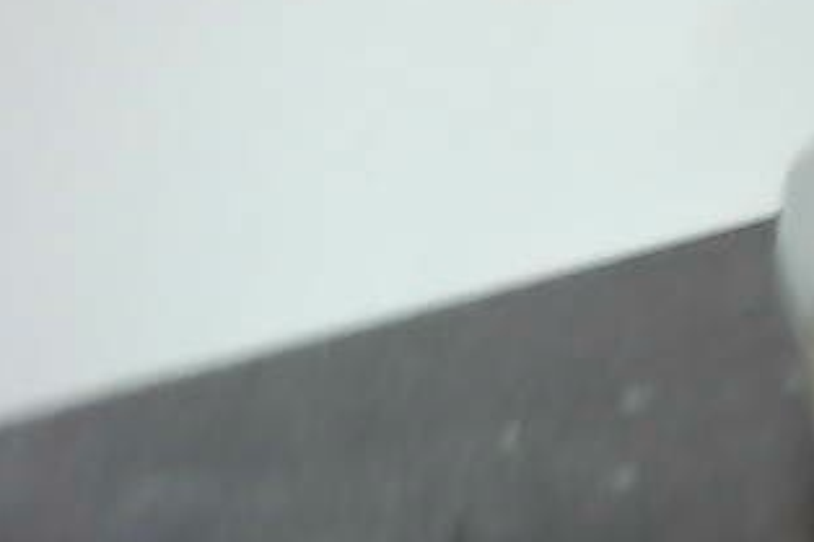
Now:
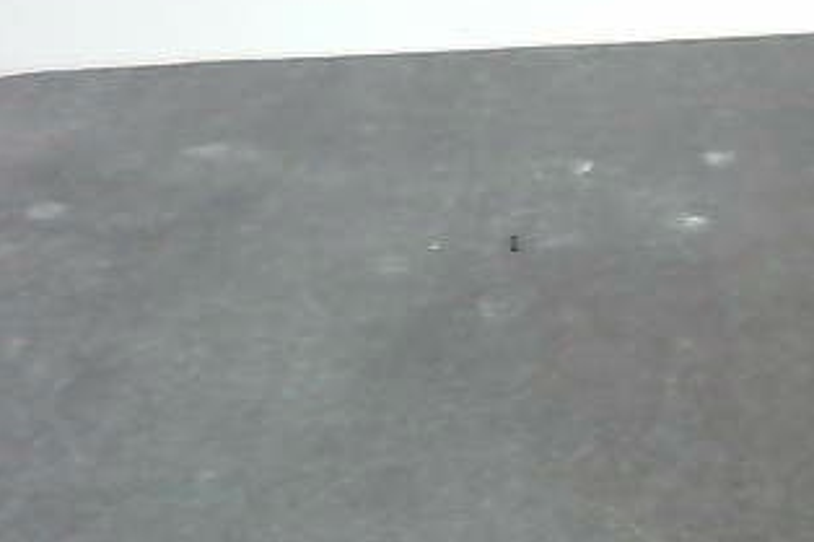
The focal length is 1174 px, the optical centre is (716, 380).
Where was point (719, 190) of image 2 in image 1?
[642, 436]
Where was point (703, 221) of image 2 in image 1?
[634, 475]
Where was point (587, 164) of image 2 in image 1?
[513, 432]
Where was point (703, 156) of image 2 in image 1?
[622, 399]
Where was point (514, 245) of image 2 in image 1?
[460, 539]
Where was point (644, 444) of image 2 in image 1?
out of view
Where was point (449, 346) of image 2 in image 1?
out of view
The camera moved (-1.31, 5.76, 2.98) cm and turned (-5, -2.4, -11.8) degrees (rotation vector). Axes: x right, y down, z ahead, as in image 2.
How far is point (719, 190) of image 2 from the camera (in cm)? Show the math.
Same point in image 1: (642, 436)
Lens distortion: small
Corrected for the turn = (642, 436) rotated by (5, 2.4, 11.8) degrees = (692, 323)
Parallax in y = 323 - 190 = 133 px
Pixels from centre = 323 - 380 = -57 px
Depth = (focal length * move down - pixels from centre * move ahead) / parallax = (1174 * 5.76 - (-57) * 2.98) / 133 = (6762.24 - (-169.86)) / 133 = 6932.1 / 133 = 52.1 cm
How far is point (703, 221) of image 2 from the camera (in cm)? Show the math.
Same point in image 1: (634, 475)
Lens distortion: small
Corrected for the turn = (634, 475) rotated by (5, 2.4, 11.8) degrees = (676, 359)
Parallax in y = 359 - 221 = 138 px
Pixels from centre = 359 - 380 = -21 px
Depth = (focal length * move down - pixels from centre * move ahead) / parallax = (1174 * 5.76 - (-21) * 2.98) / 138 = (6762.24 - (-62.58)) / 138 = 6824.82 / 138 = 49.5 cm
